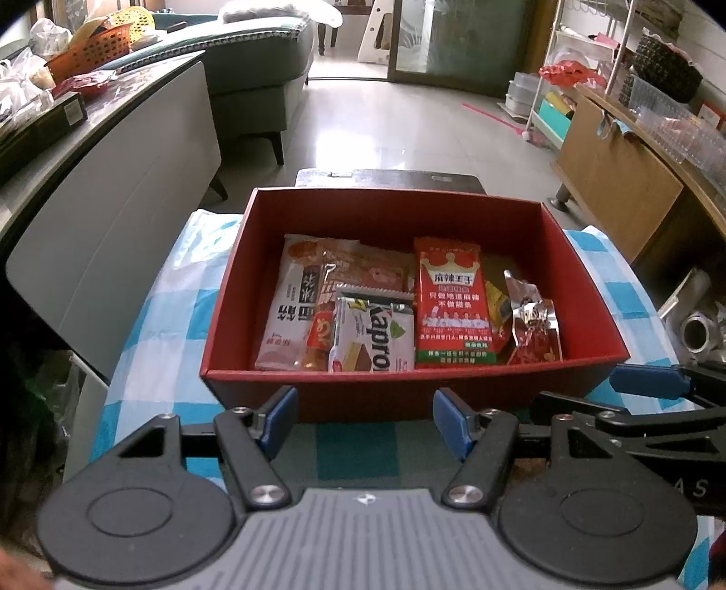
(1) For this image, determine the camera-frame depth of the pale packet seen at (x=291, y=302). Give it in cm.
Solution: Approximately 26 cm
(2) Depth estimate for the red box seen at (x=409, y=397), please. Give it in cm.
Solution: Approximately 20 cm
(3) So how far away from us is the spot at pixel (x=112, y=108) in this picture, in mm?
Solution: Approximately 284 mm
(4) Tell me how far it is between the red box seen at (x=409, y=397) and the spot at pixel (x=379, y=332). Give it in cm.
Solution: Approximately 6 cm
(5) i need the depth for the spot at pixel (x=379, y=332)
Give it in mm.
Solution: Approximately 235 mm
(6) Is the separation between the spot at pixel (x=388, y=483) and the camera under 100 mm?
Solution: Nope
